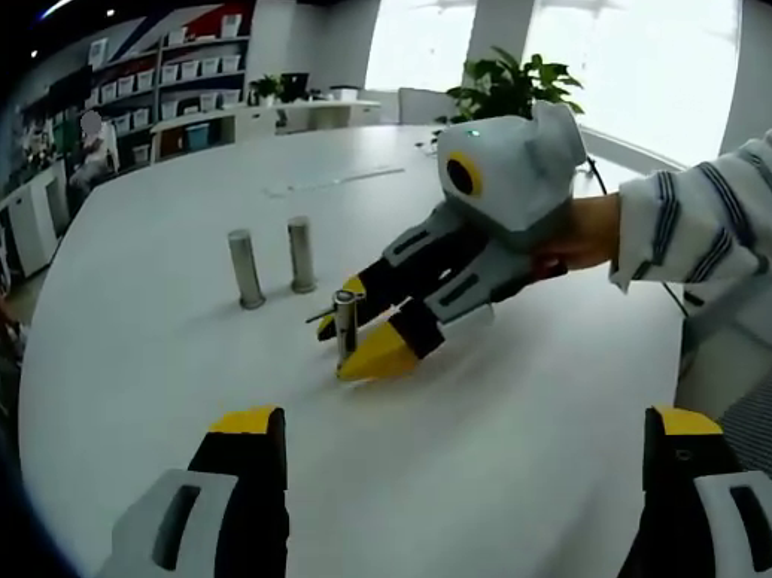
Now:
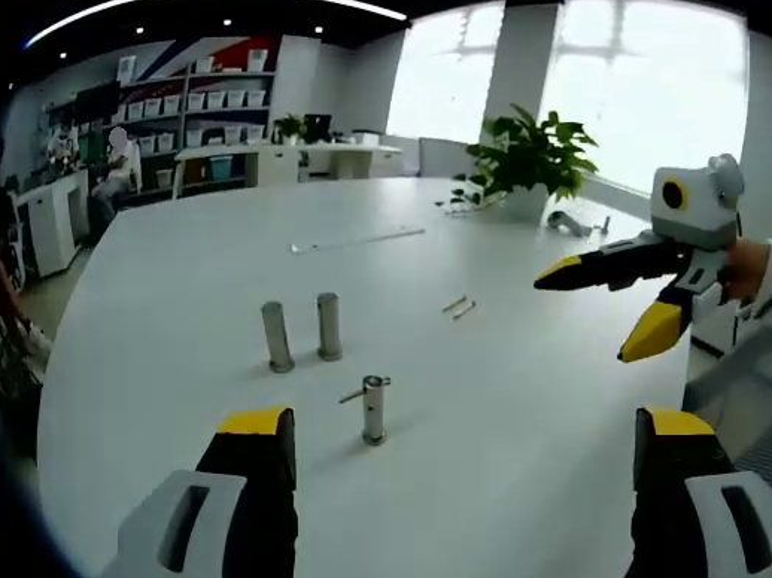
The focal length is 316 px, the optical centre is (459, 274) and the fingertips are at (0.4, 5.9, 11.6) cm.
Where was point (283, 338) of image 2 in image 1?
[253, 274]
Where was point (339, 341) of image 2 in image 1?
[312, 272]
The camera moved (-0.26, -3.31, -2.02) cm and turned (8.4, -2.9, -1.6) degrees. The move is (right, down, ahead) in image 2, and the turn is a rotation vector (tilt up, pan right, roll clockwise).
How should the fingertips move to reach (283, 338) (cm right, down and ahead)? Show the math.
Same point in image 1: (253, 274)
Lens distortion: too large to triangulate
Depth ≈ 24.2 cm
Right of the camera ≈ -15.4 cm
Down from the camera ≈ 5.6 cm
Offset = (right, down, depth) - fingertips = (-15.4, 5.6, 24.2) - (0.4, 5.9, 11.6) = (-15.8, -0.3, 12.6) cm
Between the fingers? no
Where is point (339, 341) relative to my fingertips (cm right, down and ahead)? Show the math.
Same point in image 1: (312, 272)
Lens distortion: too large to triangulate
Depth ≈ 28.3 cm
Right of the camera ≈ -11.5 cm
Down from the camera ≈ 6.5 cm
Offset = (right, down, depth) - fingertips = (-11.5, 6.5, 28.3) - (0.4, 5.9, 11.6) = (-11.9, 0.6, 16.7) cm
Between the fingers? no
